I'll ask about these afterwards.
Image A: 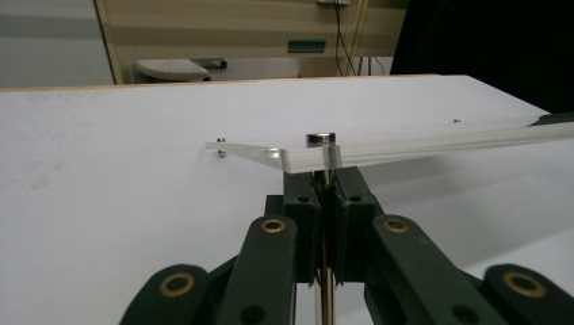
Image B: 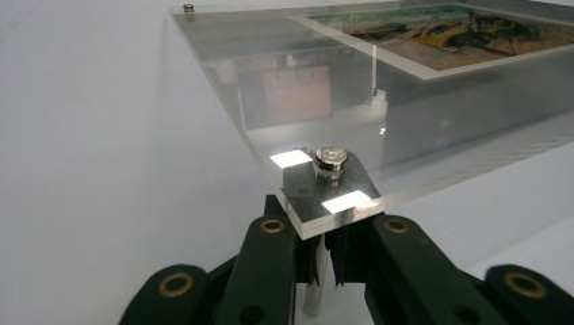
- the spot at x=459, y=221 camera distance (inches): 5.6
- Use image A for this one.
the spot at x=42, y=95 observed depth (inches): 13.4
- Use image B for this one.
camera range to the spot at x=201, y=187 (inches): 5.5
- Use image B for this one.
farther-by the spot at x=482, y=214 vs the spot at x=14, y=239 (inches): 1.3
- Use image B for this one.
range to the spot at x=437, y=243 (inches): 5.3
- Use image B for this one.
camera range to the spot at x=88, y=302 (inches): 4.1
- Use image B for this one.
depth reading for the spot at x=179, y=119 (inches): 6.5
